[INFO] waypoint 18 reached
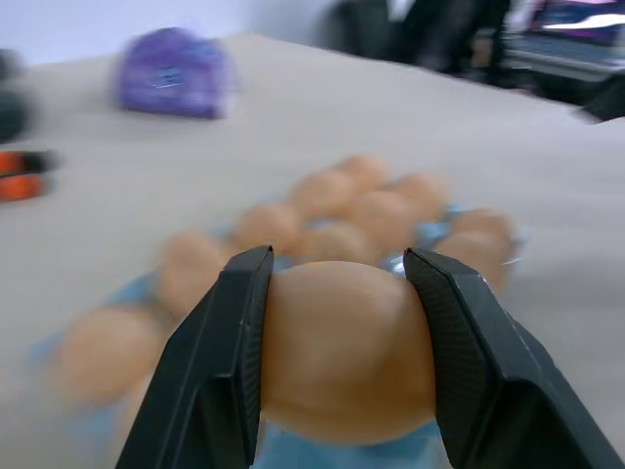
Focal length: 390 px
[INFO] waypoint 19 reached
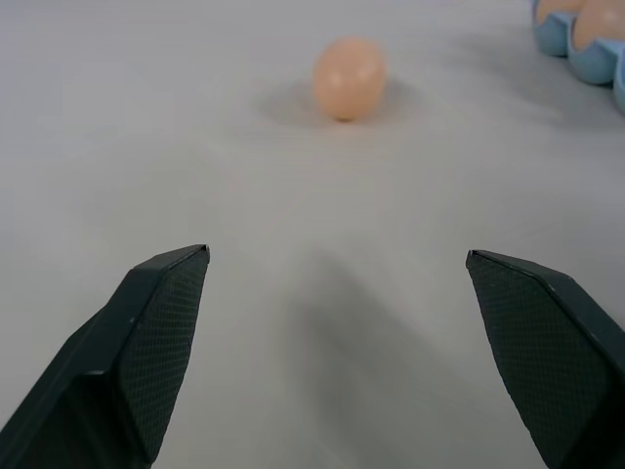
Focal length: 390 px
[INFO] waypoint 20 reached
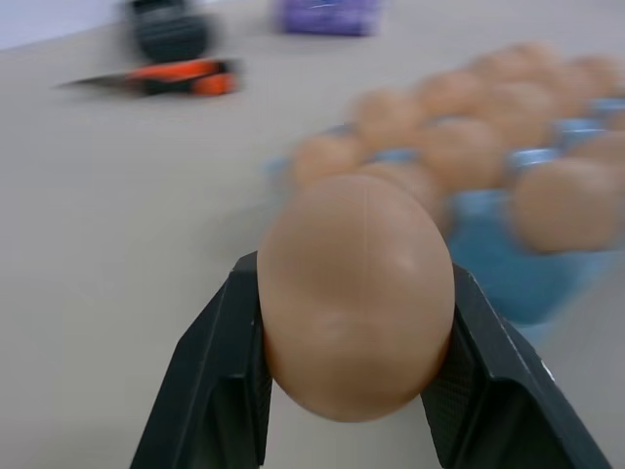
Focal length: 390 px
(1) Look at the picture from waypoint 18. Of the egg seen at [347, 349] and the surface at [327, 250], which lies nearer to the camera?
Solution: The egg seen at [347, 349].
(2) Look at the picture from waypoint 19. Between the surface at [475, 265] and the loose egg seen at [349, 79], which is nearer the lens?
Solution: The surface at [475, 265].
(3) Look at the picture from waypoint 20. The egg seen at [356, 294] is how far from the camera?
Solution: About 2.4 inches.
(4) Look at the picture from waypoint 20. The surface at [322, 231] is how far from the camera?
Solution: About 2.5 inches.
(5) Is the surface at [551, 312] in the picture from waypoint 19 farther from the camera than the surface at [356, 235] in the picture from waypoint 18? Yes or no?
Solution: No.
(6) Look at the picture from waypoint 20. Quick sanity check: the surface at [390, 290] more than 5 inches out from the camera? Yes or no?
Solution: No.
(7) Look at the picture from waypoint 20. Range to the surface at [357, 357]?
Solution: About 2.4 inches.
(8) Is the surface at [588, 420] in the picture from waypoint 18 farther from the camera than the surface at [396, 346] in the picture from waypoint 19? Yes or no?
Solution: No.
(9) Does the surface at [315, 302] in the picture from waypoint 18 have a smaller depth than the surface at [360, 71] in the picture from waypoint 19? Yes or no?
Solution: Yes.
